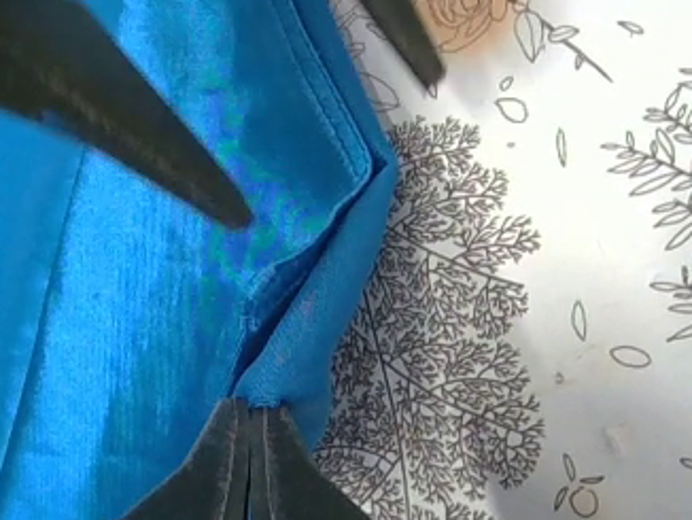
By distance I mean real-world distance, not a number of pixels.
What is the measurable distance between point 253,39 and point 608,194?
4.25 inches

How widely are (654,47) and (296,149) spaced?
0.285 feet

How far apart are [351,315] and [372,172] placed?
36mm

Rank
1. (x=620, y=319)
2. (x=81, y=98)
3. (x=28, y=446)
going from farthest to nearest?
(x=28, y=446) > (x=620, y=319) > (x=81, y=98)

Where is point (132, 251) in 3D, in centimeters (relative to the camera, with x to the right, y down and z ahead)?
(-6.6, -0.3, 25.2)

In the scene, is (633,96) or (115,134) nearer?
(115,134)

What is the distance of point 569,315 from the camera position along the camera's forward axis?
17.4 centimetres

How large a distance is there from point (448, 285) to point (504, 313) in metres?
0.015

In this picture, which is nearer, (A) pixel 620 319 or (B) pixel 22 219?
(A) pixel 620 319

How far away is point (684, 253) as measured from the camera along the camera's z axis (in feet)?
0.535

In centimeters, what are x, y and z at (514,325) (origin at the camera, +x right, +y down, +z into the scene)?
(3.5, 1.4, 18.0)

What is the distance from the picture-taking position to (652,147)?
170 millimetres

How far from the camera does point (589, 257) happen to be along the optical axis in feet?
0.569

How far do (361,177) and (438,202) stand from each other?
0.019 m

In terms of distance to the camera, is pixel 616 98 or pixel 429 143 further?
pixel 429 143

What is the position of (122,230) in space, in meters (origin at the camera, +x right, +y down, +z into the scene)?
(-0.070, -0.009, 0.257)

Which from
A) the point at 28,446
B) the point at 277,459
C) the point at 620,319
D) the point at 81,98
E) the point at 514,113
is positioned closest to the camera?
the point at 277,459

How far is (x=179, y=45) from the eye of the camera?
249mm

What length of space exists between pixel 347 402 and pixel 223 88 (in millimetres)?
97

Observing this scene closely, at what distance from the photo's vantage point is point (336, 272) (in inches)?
7.29

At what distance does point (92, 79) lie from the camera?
5.97 inches

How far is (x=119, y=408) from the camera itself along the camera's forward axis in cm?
24.4

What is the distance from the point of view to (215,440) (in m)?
0.117
